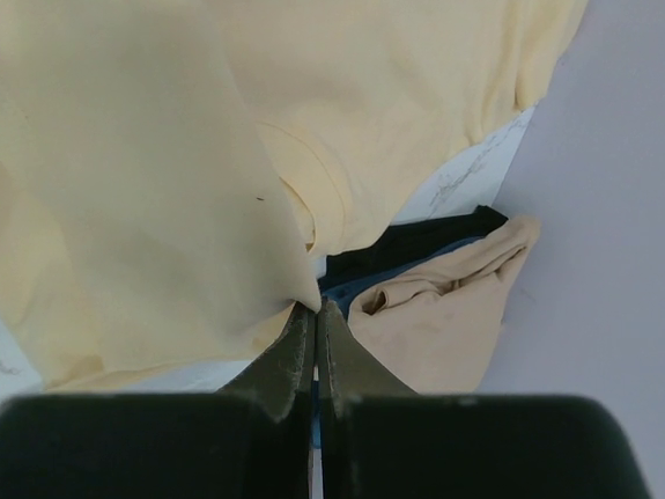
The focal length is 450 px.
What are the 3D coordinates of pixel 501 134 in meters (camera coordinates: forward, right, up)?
(0.437, 0.163, 0.111)

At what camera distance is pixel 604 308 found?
445 millimetres

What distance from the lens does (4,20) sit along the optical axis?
153 millimetres

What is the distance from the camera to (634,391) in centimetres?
43.9

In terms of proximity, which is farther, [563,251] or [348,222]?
[563,251]

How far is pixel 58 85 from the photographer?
169mm

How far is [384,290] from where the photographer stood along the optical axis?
1.120ft

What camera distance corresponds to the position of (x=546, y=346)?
0.50 meters

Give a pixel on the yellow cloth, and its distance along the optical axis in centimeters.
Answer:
(128, 141), 18.0 centimeters

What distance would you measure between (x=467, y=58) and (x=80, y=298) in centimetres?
30.6

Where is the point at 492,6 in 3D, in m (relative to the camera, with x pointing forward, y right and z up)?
(0.323, 0.114, 0.174)

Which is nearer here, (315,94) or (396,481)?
(396,481)

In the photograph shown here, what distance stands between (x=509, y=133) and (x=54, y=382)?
42.7 cm

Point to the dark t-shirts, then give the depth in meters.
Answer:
[418, 246], 0.410 meters

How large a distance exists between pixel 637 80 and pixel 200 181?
39.1 centimetres

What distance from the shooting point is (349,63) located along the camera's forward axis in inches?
10.57

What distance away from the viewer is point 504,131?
1.435 ft

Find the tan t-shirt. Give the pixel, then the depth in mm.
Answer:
(442, 315), 397 mm

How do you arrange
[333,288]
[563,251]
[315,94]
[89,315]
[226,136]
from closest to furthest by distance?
[226,136] → [89,315] → [315,94] → [333,288] → [563,251]

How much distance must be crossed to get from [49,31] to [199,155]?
6.8cm
